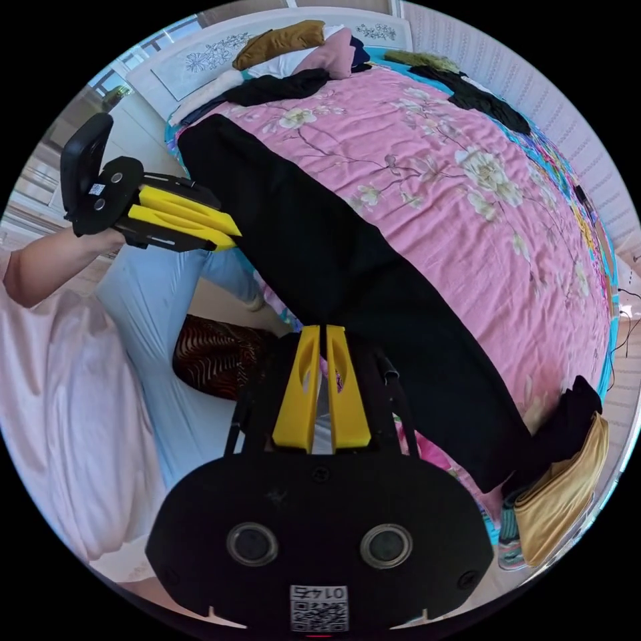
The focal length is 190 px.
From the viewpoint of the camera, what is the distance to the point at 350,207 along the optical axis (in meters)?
0.199

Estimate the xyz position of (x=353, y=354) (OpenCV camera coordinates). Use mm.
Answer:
(16, 13, 95)

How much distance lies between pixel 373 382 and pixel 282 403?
0.131 ft

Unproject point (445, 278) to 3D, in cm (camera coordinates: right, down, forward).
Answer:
(13.9, -5.7, 18.3)

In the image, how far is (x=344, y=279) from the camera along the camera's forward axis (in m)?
0.191

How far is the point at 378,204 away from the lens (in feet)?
0.648

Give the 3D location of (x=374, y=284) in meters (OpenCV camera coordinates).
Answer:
(0.054, -0.046, 0.188)

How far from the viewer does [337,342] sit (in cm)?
10.4

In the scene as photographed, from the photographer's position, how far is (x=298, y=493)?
0.039 m

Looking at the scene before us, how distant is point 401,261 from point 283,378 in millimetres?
179

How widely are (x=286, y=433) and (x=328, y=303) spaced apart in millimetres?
146

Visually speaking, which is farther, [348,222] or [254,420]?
[348,222]

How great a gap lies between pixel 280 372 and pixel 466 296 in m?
0.216

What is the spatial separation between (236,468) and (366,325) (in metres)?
0.164

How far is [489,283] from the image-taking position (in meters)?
0.174

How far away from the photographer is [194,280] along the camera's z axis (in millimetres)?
320

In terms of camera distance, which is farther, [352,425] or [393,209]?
[393,209]

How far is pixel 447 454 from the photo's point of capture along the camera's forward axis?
0.621ft

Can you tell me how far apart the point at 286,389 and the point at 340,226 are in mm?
190

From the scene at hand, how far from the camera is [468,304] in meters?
0.178
